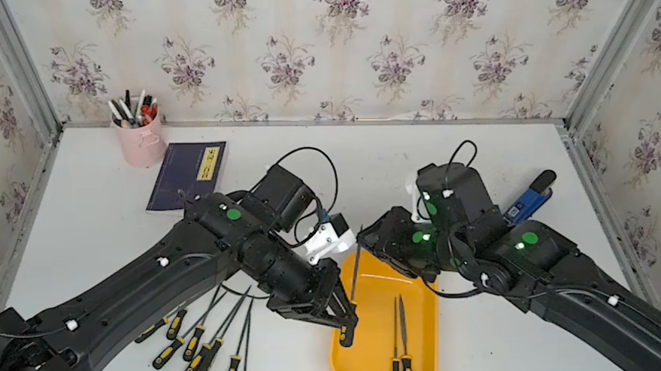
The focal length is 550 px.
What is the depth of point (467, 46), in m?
1.130
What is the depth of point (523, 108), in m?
1.271
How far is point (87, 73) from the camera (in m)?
1.166
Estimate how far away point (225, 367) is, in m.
0.877
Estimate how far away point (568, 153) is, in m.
1.208
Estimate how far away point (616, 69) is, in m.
1.129
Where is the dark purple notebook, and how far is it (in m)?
(204, 158), 1.144 m
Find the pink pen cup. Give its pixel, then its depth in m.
(139, 123), 1.056 m
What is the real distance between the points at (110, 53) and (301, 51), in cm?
38.9
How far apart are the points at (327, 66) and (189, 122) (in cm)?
34.2
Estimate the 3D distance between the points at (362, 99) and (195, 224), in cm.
75.4
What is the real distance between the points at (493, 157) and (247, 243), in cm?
78.4
